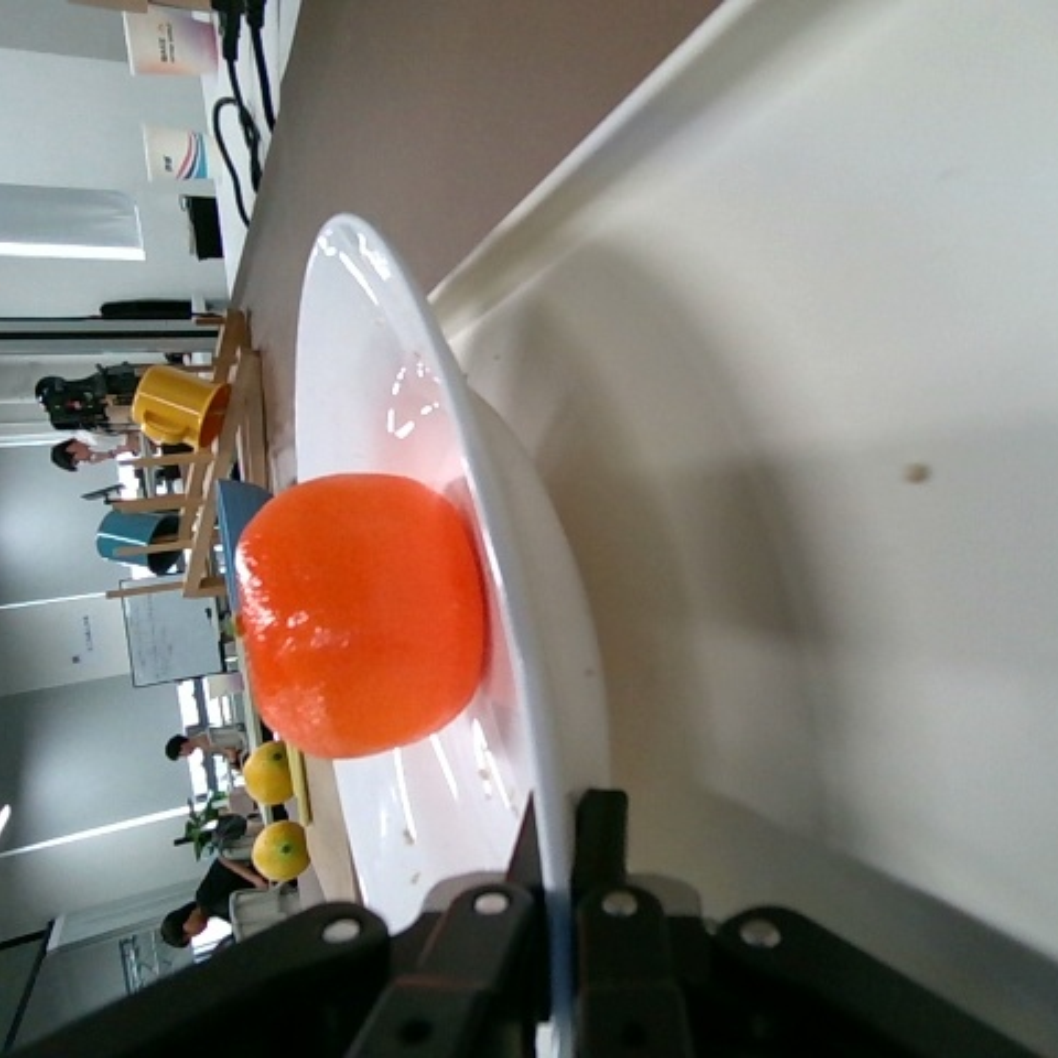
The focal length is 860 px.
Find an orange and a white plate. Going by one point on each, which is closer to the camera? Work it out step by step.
Orange: pixel (360, 607), depth ≈ 19.7 cm
White plate: pixel (384, 402), depth ≈ 24.6 cm
Comparison: 19.7 < 24.6
Answer: orange
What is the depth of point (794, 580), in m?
0.14
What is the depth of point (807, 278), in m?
0.13
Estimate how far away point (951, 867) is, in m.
0.12
